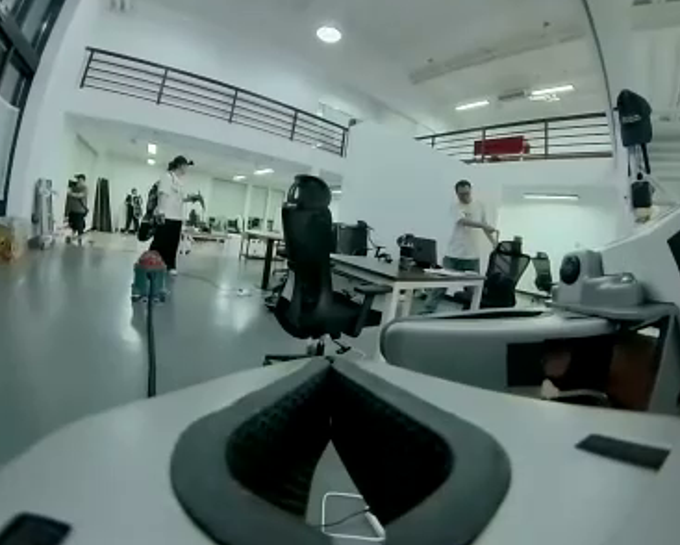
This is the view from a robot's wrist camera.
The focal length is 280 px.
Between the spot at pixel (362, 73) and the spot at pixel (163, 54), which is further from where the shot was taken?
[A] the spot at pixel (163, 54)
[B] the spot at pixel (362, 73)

[B]

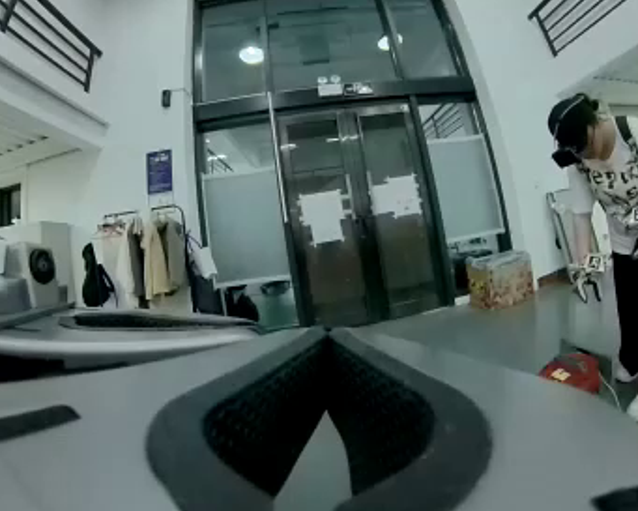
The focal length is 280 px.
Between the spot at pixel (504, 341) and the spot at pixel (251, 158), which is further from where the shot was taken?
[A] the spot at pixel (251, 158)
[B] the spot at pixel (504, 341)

[A]

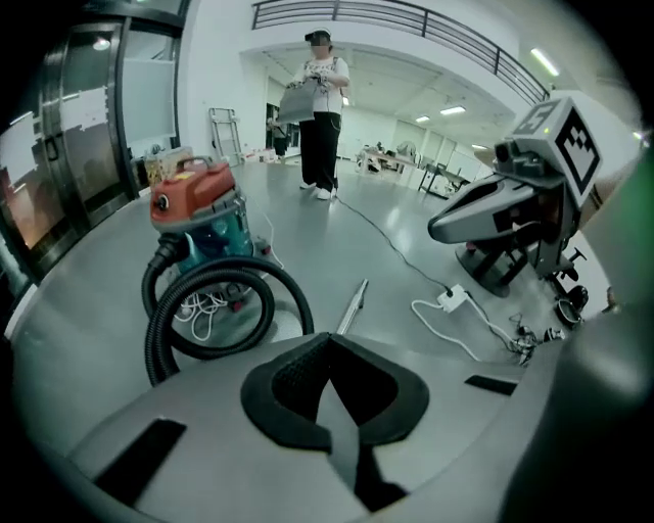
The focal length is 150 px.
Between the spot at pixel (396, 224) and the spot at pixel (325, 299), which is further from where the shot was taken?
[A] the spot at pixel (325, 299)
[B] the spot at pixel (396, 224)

[B]

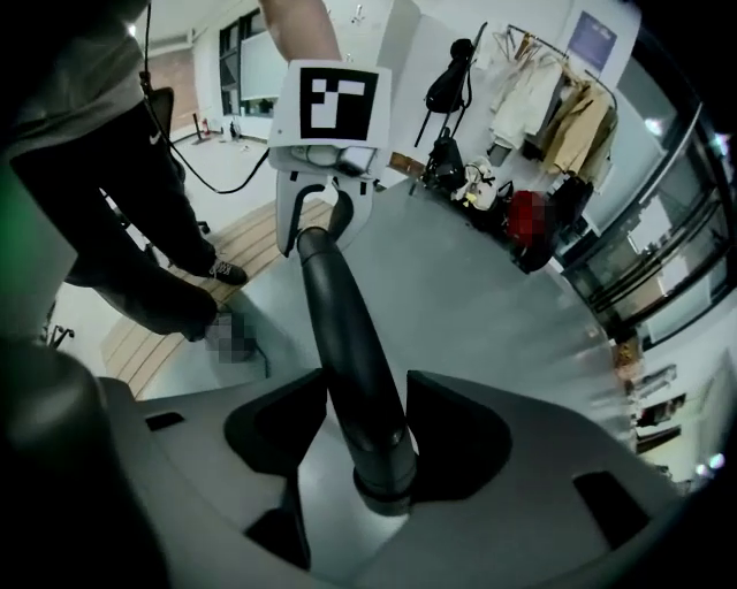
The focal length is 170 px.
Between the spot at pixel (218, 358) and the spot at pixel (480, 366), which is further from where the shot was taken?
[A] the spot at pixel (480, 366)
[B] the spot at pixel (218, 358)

[A]

